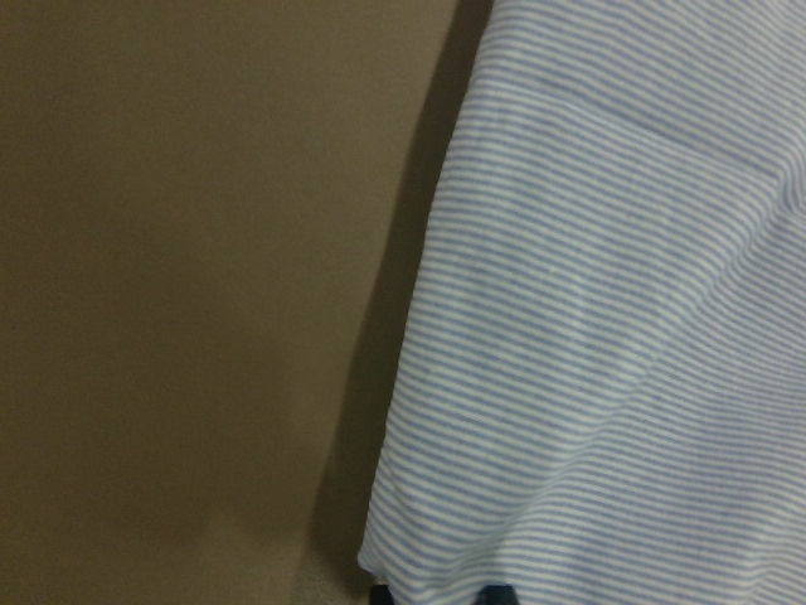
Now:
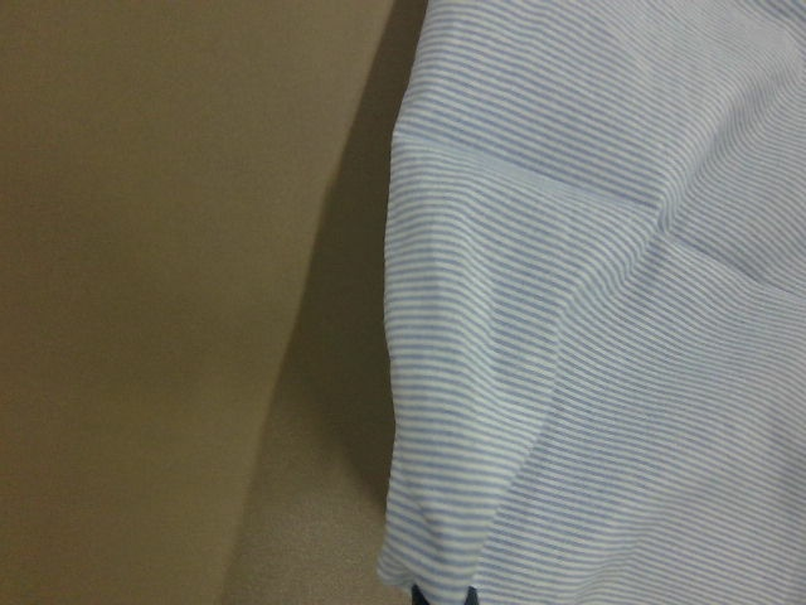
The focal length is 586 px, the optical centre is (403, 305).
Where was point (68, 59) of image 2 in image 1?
out of view
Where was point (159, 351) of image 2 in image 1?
[187, 336]
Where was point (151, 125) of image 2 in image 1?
[183, 64]
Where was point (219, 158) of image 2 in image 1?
[262, 106]
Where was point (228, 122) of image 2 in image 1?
[274, 63]
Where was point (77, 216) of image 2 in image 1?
[93, 171]
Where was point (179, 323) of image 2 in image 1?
[211, 303]
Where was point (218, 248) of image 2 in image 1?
[259, 215]
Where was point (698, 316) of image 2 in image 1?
out of view
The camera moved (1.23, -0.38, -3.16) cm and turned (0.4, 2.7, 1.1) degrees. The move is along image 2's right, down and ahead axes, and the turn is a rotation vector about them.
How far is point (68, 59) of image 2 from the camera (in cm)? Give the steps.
Same point in image 1: out of view, so can't triangulate
Estimated depth ~ 16.4 cm
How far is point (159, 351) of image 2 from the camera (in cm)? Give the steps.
Same point in image 1: (187, 336)
Lens distortion: small
Without the rotation = (187, 336) rotated by (-0.4, -2.7, -1.1) degrees = (156, 345)
Shift in y = 345 - 351 = -6 px, too small to triangulate
Estimated depth ~ 17.3 cm
